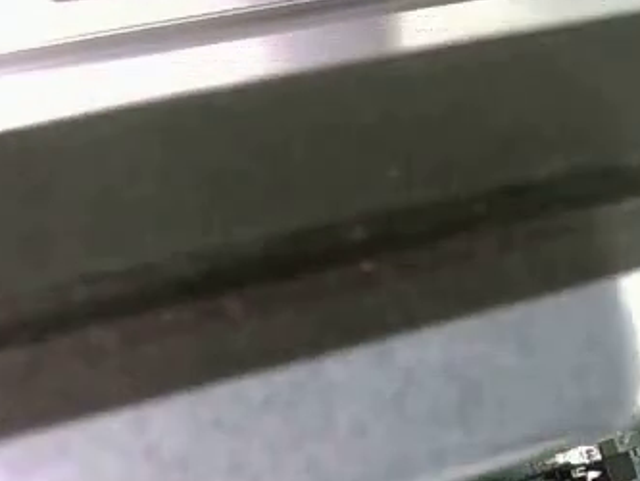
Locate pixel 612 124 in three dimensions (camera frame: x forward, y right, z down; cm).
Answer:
(3.4, 1.3, -0.5)

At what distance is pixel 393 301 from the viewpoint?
0.106 feet

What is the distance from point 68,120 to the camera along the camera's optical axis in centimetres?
3.2

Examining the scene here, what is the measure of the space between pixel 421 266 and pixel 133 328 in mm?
12

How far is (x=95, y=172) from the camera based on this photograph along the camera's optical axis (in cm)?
3.1

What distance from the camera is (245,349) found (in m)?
0.03

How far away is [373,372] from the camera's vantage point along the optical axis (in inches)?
1.23

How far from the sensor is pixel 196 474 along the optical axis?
3.0 cm

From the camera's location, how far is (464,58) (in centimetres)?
3.4

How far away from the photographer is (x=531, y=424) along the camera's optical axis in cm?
3.1

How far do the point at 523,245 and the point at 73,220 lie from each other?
0.02m

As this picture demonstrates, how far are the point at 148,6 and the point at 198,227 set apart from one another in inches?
8.53

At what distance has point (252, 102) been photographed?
0.107ft

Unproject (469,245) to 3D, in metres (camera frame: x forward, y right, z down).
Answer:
(0.033, 0.007, 0.000)

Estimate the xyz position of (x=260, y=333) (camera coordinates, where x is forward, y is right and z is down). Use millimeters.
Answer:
(31, -2, 4)
